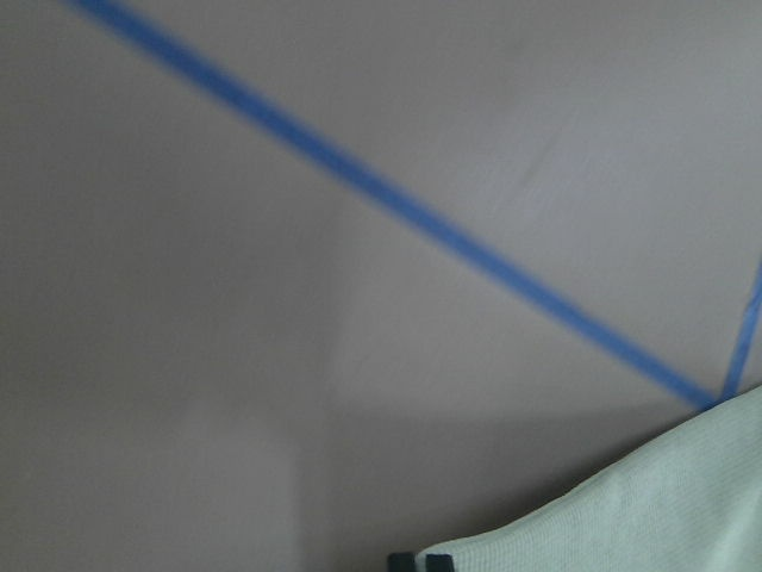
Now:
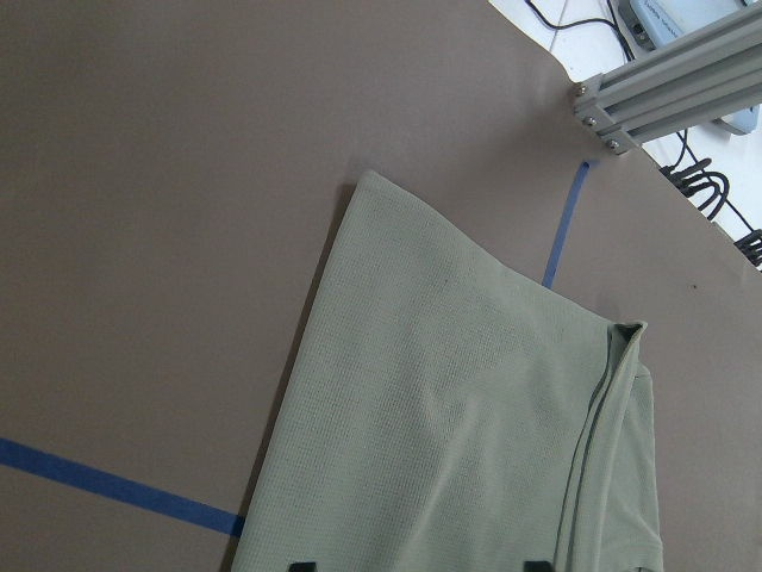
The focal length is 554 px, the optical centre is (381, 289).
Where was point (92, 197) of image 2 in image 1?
out of view
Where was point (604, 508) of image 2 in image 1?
out of view
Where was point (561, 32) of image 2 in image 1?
out of view
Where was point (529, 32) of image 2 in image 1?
out of view
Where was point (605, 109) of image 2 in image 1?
out of view
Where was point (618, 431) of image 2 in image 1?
out of view
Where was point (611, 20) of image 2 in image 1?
out of view
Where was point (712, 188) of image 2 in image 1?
out of view
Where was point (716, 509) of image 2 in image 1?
out of view
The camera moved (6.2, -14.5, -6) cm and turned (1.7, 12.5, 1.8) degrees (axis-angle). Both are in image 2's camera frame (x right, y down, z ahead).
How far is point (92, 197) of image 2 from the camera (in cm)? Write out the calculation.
Match in image 1: out of view, so can't triangulate
Depth ≈ 26.6 cm
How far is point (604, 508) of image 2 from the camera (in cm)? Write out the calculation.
Match in image 1: out of view, so can't triangulate
Depth ≈ 43.1 cm
